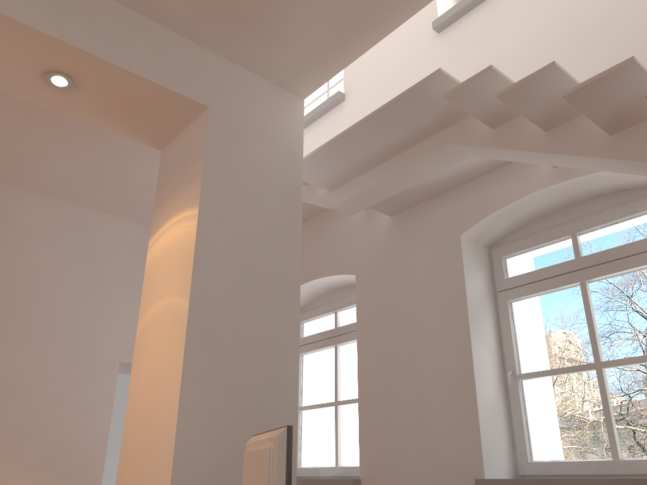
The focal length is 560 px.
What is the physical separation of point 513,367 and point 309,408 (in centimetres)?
223

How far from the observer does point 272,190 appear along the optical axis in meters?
3.39

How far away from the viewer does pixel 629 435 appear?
4775mm

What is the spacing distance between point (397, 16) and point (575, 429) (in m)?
4.05

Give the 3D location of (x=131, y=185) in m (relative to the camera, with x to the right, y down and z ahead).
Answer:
(-1.70, -0.51, 4.96)

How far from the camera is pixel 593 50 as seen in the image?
3.60 metres

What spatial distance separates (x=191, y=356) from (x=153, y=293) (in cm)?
63

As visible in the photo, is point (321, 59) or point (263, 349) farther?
point (321, 59)

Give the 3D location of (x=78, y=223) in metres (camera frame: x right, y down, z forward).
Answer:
(-2.30, -0.18, 5.27)

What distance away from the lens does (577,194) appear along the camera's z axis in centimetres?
369

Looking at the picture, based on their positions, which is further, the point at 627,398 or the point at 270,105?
the point at 627,398

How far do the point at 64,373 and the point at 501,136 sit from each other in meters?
4.00

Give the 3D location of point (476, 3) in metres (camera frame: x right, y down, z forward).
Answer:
(1.23, -1.92, 4.50)

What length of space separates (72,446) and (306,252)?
8.62 feet

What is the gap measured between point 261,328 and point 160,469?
85 centimetres

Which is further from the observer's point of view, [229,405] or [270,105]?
[270,105]

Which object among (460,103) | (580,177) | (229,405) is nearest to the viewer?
(229,405)

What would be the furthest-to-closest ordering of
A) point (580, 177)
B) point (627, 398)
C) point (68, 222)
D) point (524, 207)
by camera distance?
point (68, 222), point (627, 398), point (524, 207), point (580, 177)

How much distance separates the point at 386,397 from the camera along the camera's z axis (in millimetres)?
4196

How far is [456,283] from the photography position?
3965 millimetres

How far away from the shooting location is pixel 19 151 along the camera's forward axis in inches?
176

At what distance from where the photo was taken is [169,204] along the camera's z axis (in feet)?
11.0

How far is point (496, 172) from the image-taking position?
3947 mm
